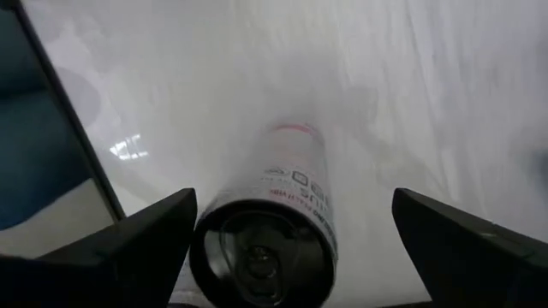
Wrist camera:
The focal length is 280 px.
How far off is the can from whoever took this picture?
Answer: Approx. 10 centimeters.
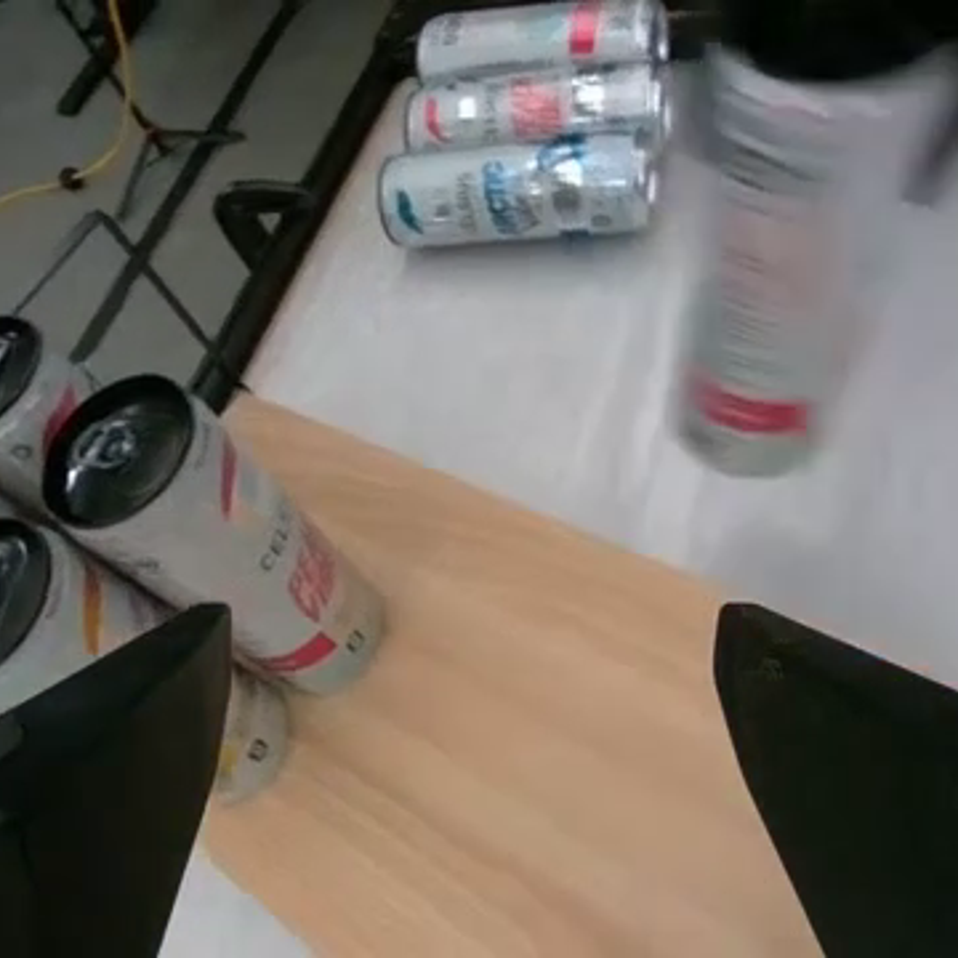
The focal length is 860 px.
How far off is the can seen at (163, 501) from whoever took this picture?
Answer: Approx. 25 centimeters.
